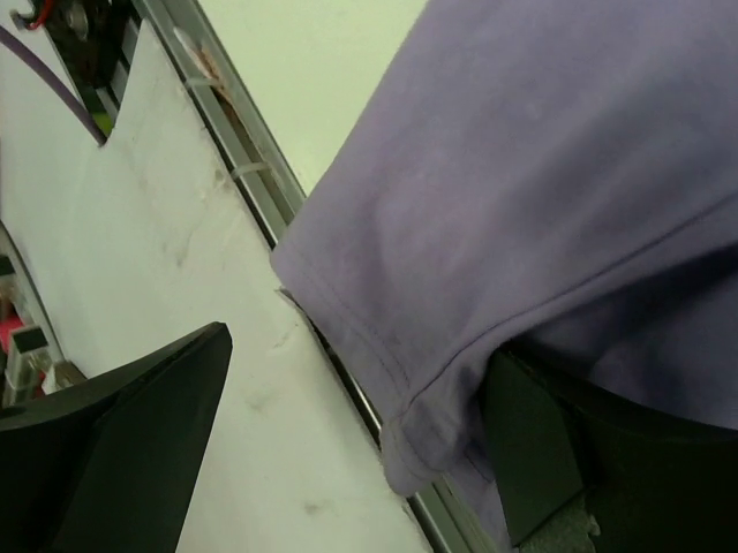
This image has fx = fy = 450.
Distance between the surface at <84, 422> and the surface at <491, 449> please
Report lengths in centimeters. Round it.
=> 10 cm
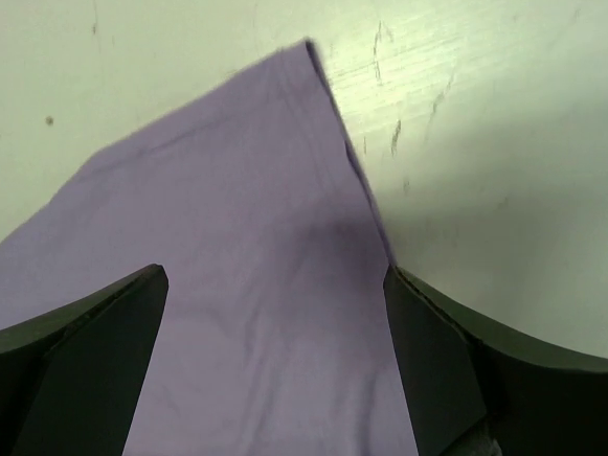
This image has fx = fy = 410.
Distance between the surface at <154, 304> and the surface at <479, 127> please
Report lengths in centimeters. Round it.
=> 16 cm
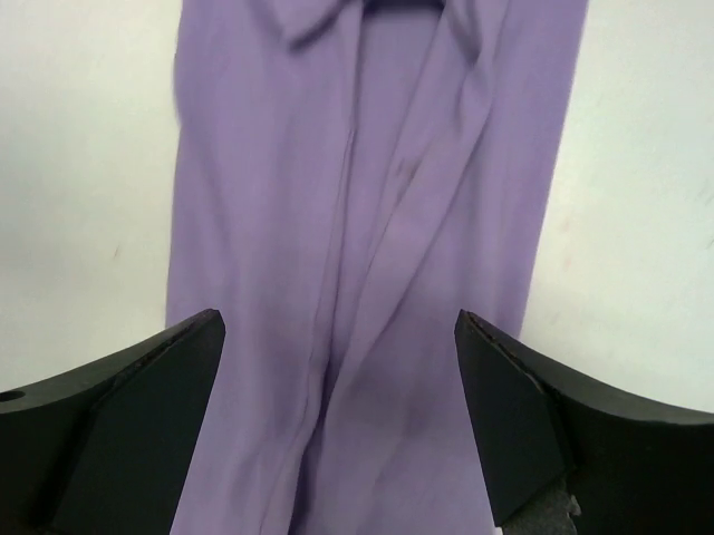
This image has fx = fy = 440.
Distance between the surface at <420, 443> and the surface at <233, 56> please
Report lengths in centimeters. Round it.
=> 25 cm
